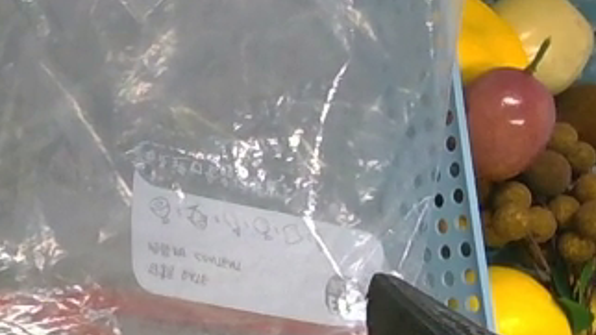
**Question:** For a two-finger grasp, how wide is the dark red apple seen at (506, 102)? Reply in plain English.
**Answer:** Edge to edge, the dark red apple seen at (506, 102) spans 4.9 cm.

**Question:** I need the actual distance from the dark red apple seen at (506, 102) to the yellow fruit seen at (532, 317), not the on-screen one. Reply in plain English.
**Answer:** The distance of the dark red apple seen at (506, 102) from the yellow fruit seen at (532, 317) is about 11.9 cm.

